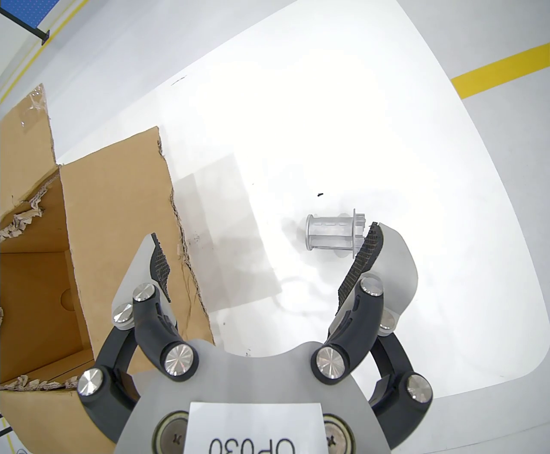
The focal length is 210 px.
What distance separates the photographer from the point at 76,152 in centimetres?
150.9

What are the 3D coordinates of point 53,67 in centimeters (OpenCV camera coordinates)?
(-196.9, -141.8, 173.9)

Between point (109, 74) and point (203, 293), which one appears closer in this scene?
point (203, 293)

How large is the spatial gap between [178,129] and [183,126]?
33 mm

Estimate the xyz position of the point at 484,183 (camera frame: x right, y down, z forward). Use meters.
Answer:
(0.833, -0.132, 0.700)

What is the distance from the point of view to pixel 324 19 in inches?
38.97

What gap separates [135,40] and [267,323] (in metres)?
2.071

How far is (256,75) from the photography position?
1.067 m

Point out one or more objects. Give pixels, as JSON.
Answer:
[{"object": "box", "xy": [115, 193]}, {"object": "grey spool", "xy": [330, 237]}]

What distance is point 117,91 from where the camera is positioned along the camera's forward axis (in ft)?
4.658

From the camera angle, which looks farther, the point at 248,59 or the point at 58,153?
the point at 58,153

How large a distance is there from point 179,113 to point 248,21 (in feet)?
2.216

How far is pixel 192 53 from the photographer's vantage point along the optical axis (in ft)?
4.074

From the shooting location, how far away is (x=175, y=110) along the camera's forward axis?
121.1 cm

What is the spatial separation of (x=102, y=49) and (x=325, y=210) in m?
2.136

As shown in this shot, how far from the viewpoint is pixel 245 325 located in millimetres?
921

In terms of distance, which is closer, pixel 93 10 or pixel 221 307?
pixel 221 307

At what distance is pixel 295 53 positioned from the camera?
1013 mm
